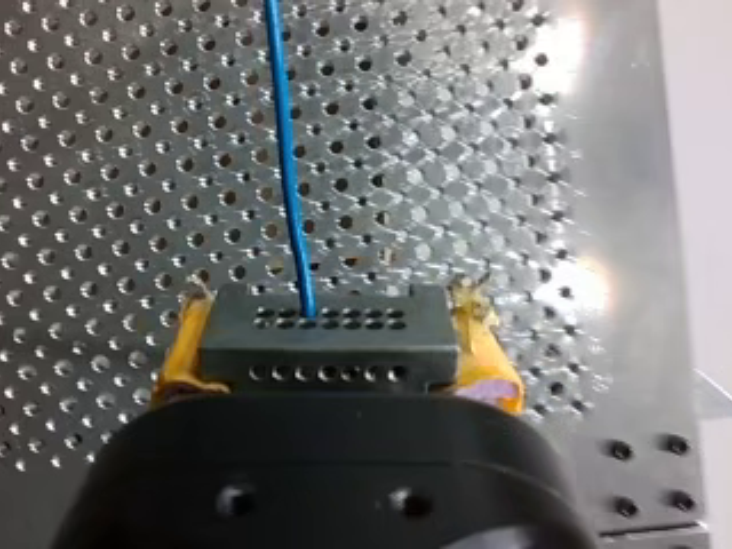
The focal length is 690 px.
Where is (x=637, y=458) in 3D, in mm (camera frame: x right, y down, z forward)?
(149, 102, 387)

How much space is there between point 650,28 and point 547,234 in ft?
0.400

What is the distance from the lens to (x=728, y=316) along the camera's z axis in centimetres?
40.6

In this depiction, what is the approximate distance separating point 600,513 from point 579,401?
2.50 inches

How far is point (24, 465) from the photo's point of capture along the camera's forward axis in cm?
38.6

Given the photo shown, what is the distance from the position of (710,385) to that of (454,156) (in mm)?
197

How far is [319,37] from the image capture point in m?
0.372

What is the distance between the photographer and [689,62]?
15.55 inches

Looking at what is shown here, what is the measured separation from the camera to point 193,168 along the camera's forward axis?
372 mm

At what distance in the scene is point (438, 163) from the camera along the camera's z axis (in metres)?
0.379

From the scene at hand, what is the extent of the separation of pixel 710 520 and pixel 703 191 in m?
0.189

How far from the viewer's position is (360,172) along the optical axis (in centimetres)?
37.6

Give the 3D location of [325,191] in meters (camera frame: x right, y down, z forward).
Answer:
(-0.022, -0.045, 0.375)

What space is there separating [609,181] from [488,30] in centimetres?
10.4

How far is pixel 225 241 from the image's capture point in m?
0.375

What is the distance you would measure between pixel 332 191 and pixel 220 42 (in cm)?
9.9

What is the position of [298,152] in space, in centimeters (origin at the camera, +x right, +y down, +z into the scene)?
(-3.7, -6.7, 37.9)

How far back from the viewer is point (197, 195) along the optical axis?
14.66 inches
